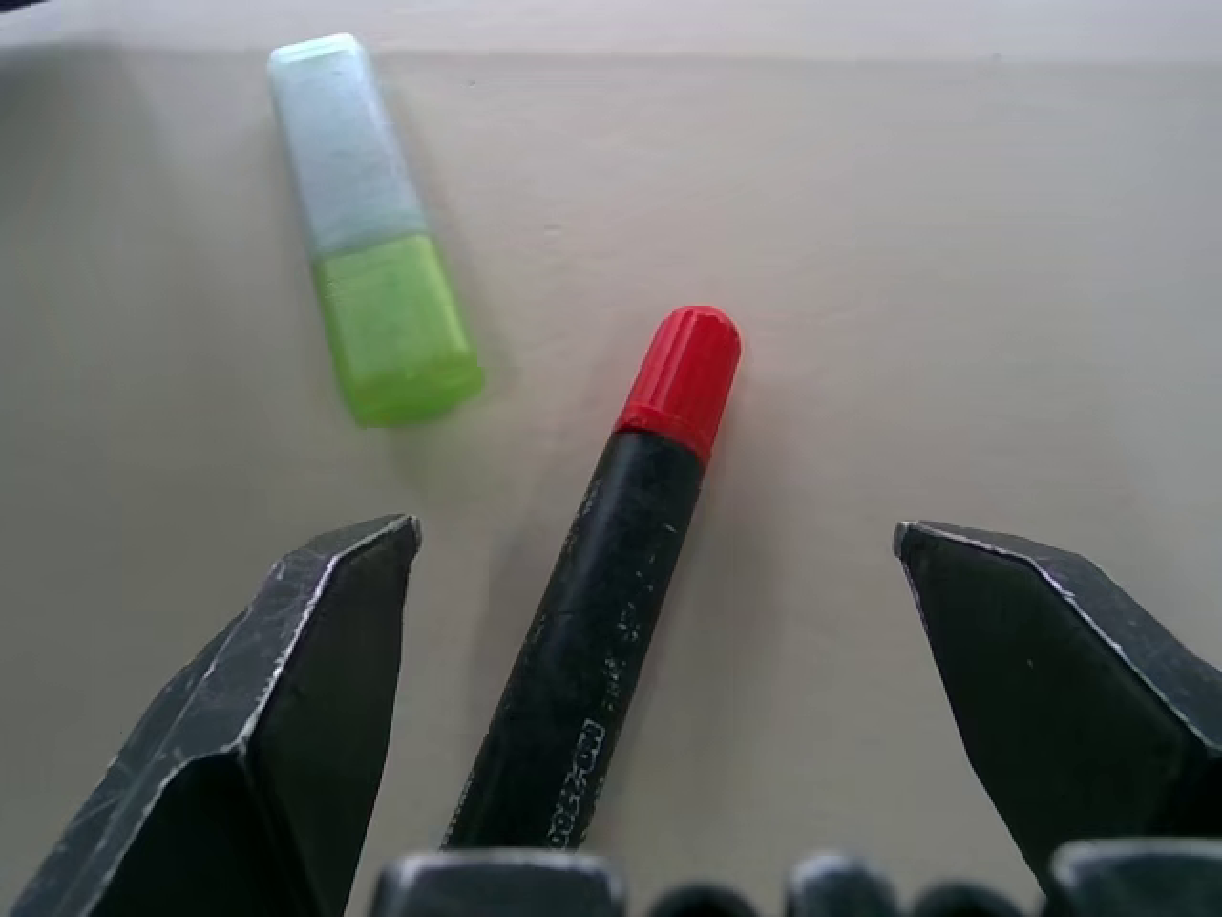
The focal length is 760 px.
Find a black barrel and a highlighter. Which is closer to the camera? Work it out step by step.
Black barrel: at (590, 629), depth ≈ 11.7 cm
Highlighter: at (373, 228), depth ≈ 15.4 cm
Compare the depths: 11.7 < 15.4
Closer: black barrel
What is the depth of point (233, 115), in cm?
18.2
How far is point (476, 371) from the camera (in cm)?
14.5
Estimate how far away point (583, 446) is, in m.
0.142
